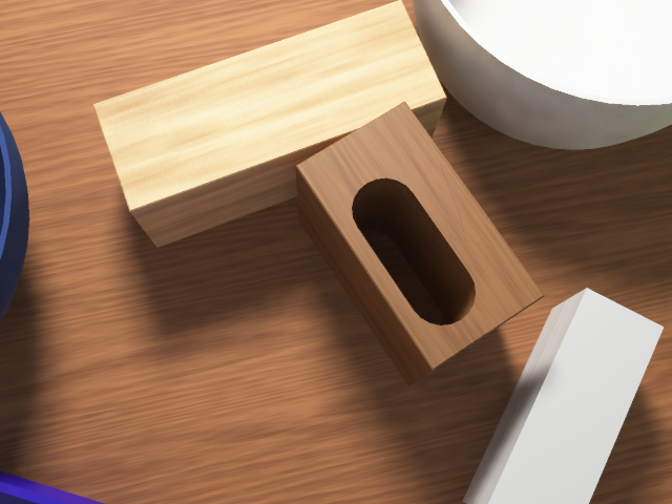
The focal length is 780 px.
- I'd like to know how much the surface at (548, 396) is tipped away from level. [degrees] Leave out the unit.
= 0
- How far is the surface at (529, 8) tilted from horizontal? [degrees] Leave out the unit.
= 0
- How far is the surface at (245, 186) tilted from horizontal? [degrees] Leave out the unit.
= 90
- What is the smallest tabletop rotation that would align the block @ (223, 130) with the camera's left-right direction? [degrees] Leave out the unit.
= 22
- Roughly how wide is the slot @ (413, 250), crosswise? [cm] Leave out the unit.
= 2.2
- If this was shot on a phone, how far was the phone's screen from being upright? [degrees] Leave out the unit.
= 76
